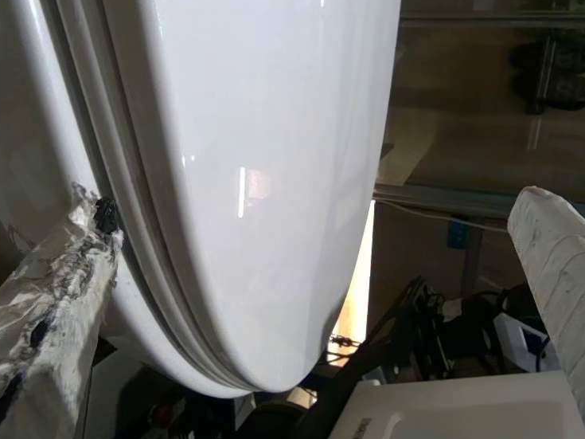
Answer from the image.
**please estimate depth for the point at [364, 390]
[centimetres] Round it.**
Estimated at 56 cm.

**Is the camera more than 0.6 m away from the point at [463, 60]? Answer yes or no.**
Yes

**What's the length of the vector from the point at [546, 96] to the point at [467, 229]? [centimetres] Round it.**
Looks like 47 cm.

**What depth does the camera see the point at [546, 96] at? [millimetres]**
Roughly 1445 mm.

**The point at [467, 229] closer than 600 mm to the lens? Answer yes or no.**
No

